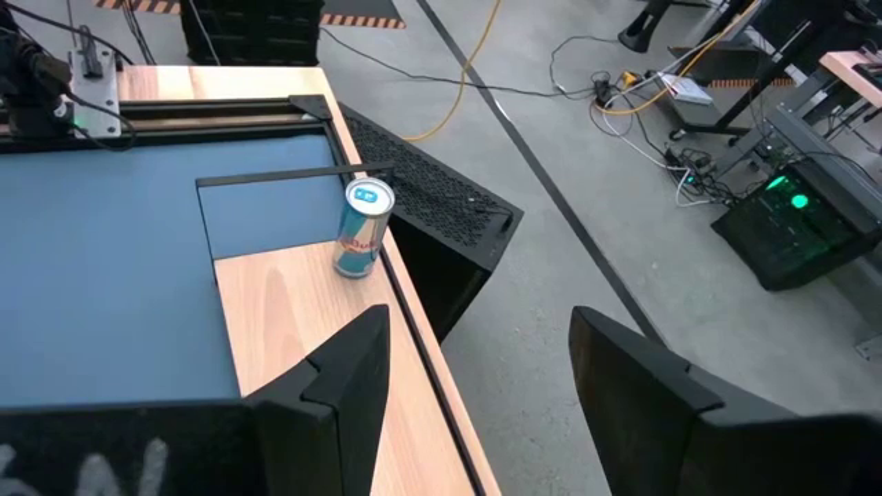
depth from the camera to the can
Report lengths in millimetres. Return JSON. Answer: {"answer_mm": 471}
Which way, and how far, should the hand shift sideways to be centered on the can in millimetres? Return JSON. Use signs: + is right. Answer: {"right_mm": -93}
